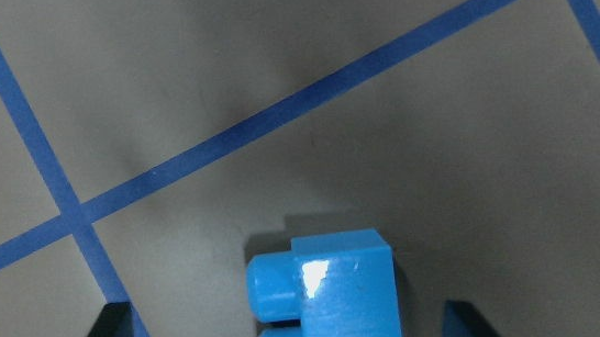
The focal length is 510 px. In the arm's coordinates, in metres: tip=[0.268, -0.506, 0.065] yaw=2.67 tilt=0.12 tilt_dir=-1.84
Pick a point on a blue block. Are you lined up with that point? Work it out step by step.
Blue block: pixel (332, 283)
Going straight down, the gripper lands at: (286, 280)
Offset right in the picture ≈ 0.016 m
Offset up in the picture ≈ 0.001 m
Picture right, in the arm's axes = (cos(yaw), sin(yaw)) = (cos(2.67), sin(2.67)) = (-0.891, 0.454)
Picture up, in the arm's axes = (-sin(yaw), cos(yaw)) = (-0.454, -0.891)
Move = offset right × picture right + offset up × picture up = 0.016 × (-0.891, 0.454) + 0.001 × (-0.454, -0.891) = (-0.015, 0.006) m
Target = tip + move = (0.268, -0.506) + (-0.015, 0.006) = (0.253, -0.500) m
Length of the move = √((-0.015)² + 0.006²) = 0.016 m
Lined up (within 0.02 m)? 0.016 < 0.02, so yes
